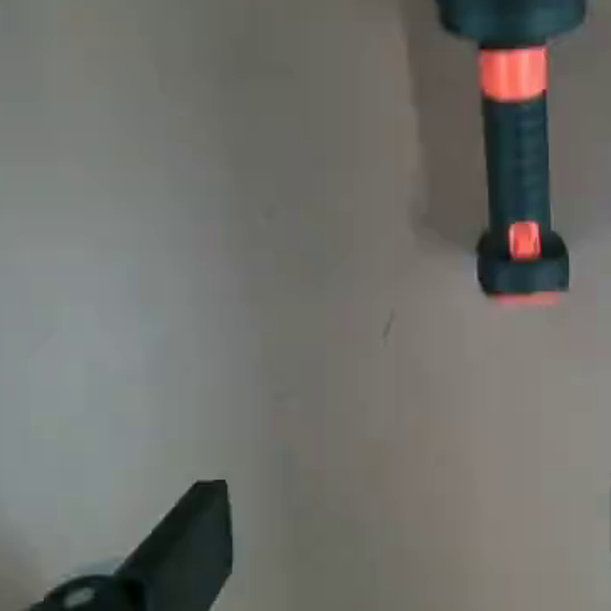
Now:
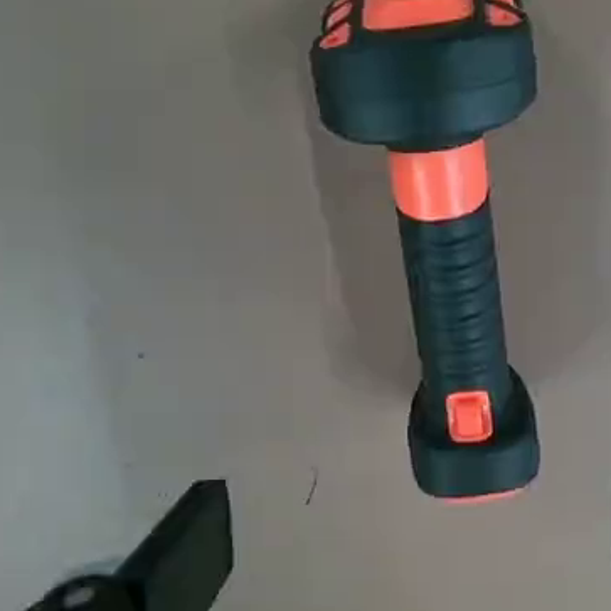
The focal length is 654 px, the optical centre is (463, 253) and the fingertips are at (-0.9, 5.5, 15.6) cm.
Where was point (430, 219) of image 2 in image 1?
[505, 99]
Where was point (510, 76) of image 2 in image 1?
[570, 1]
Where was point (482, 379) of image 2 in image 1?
[534, 215]
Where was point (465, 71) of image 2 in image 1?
out of view
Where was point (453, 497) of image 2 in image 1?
[508, 296]
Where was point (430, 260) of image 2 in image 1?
[504, 129]
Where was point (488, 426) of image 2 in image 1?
[537, 248]
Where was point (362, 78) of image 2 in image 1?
out of view
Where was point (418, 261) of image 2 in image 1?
[495, 130]
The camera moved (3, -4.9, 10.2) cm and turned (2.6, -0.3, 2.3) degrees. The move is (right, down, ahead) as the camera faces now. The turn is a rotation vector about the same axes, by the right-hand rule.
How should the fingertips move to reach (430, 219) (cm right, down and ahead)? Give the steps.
Match in image 1: (505, 99)
Lens distortion: small
Corrected for the turn = (505, 99) rotated by (-2.6, 0.3, -2.3) degrees = (502, 128)
Parallax in y = 128 - 219 = -91 px
Pixels from centre = 128 - 253 = -125 px
Depth = (focal length * move down - pixels from centre * move ahead) / parallax = (654 * (-4.9) - (-125) * 10.2) / (-91) = (-3204.6 - (-1275)) / (-91) = -1929.6 / (-91) = 21.2 cm
Right of the camera = (x - centre x) * depth / focal length = (430 - 463) * 21.2 / 654 = -1.1 cm
Down from the camera = (y - centre y) * depth / focal length = (219 - 253) * 21.2 / 654 = -1.1 cm
Offset = (right, down, depth) - fingertips = (-1.1, -1.1, 21.2) - (-0.9, 5.5, 15.6) = (-0.2, -6.6, 5.6) cm
Would the fingertips close on that exact spot? no
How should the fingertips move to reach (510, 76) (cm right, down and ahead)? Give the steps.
Match in image 1: (570, 1)
Lens distortion: small
Corrected for the turn = (570, 1) rotated by (-2.6, 0.3, -2.3) degrees = (562, 30)
Parallax in x = 562 - 510 = 52 px
Pixels from centre = 562 - 463 = 99 px
Depth = (focal length * move right - pixels from centre * move ahead) / parallax = (654 * 3 - 99 * 10.2) / 52 = (1962 - 1009.8) / 52 = 952.2 / 52 = 18.3 cm
Right of the camera = (x - centre x) * depth / focal length = (510 - 463) * 18.3 / 654 = 1.3 cm
Down from the camera = (y - centre y) * depth / focal length = (76 - 253) * 18.3 / 654 = -5.0 cm
Offset = (right, down, depth) - fingertips = (1.3, -5.0, 18.3) - (-0.9, 5.5, 15.6) = (2.2, -10.5, 2.7) cm
Would the fingertips close on that exact spot? no
